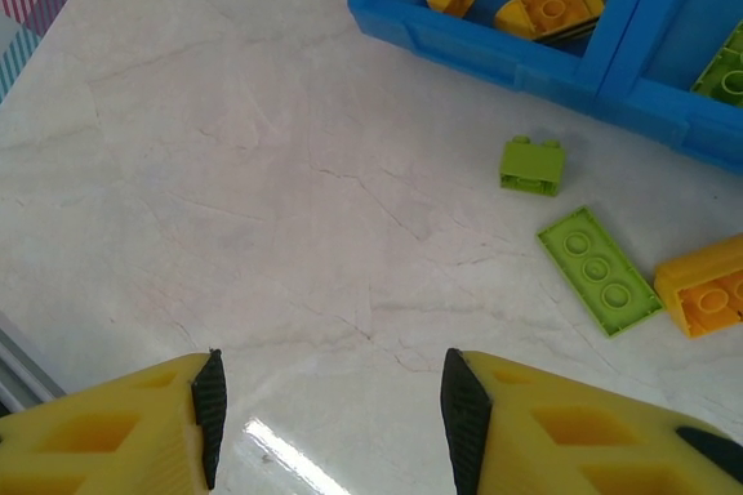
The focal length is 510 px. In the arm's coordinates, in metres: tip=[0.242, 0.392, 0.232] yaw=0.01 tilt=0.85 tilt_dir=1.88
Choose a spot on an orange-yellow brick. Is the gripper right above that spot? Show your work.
Orange-yellow brick: at (704, 286)
Going straight down, the gripper lands at: (454, 368)
Offset right in the picture: about 0.120 m
Offset up in the picture: about 0.035 m
Picture right, in the arm's axes = (cos(yaw), sin(yaw)) = (cos(0.01), sin(0.01)) = (1.000, 0.010)
Picture up, in the arm's axes = (-sin(yaw), cos(yaw)) = (-0.010, 1.000)
Move = offset right * picture right + offset up * picture up = 0.120 * (1.000, 0.010) + 0.035 * (-0.010, 1.000) = (0.120, 0.036) m
Target = tip + move = (0.242, 0.392) + (0.120, 0.036) = (0.362, 0.428) m
Length of the move = sqrt(0.120^2 + 0.036^2) = 0.125 m
Lined up (within 0.02 m)? 0.125 >= 0.02, so no
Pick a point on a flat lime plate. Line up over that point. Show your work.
Flat lime plate: at (601, 270)
Going straight down, the gripper lands at: (454, 368)
Offset right in the picture: about 0.081 m
Offset up in the picture: about 0.048 m
Picture right, in the arm's axes = (cos(yaw), sin(yaw)) = (cos(0.01), sin(0.01)) = (1.000, 0.010)
Picture up, in the arm's axes = (-sin(yaw), cos(yaw)) = (-0.010, 1.000)
Move = offset right * picture right + offset up * picture up = 0.081 * (1.000, 0.010) + 0.048 * (-0.010, 1.000) = (0.081, 0.049) m
Target = tip + move = (0.242, 0.392) + (0.081, 0.049) = (0.323, 0.441) m
Length of the move = sqrt(0.081^2 + 0.049^2) = 0.095 m
Lined up before the move (within 0.02 m)? 0.095 >= 0.02, so no
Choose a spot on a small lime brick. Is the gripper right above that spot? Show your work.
Small lime brick: at (532, 164)
Going straight down, the gripper lands at: (454, 368)
Offset right in the picture: about 0.054 m
Offset up in the picture: about 0.103 m
Picture right, in the arm's axes = (cos(yaw), sin(yaw)) = (cos(0.01), sin(0.01)) = (1.000, 0.010)
Picture up, in the arm's axes = (-sin(yaw), cos(yaw)) = (-0.010, 1.000)
Move = offset right * picture right + offset up * picture up = 0.054 * (1.000, 0.010) + 0.103 * (-0.010, 1.000) = (0.053, 0.104) m
Target = tip + move = (0.242, 0.392) + (0.053, 0.104) = (0.295, 0.496) m
Length of the move = sqrt(0.053^2 + 0.104^2) = 0.117 m
Lined up (within 0.02 m)? 0.117 >= 0.02, so no
